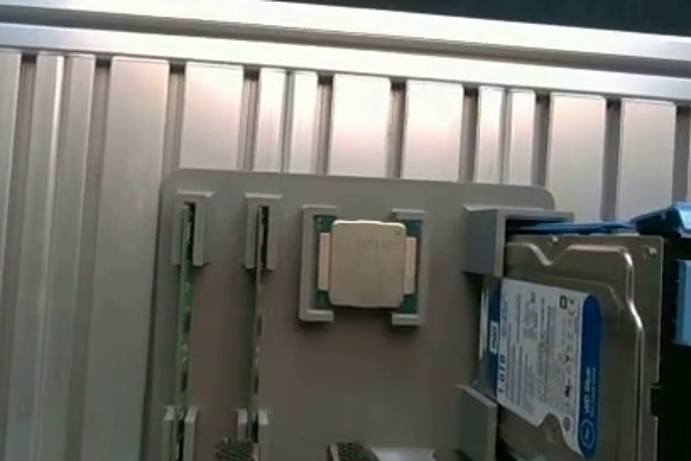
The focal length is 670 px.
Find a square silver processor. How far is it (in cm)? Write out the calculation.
Pixel: (365, 249)
Edges: (360, 306), (363, 221)
Size in pixels = √((363 − 360)² + (306 − 221)²) = 85 px
Physical size ≈ 4.2 cm
Distance = focal length × physical size ÷ size in pixels = 670 × 4.2 ÷ 85 = 33.1 cm
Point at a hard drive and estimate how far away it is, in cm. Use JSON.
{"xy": [605, 404], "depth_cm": 22.7}
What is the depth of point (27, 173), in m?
0.353
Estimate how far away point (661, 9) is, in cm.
125.5
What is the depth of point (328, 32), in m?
0.359
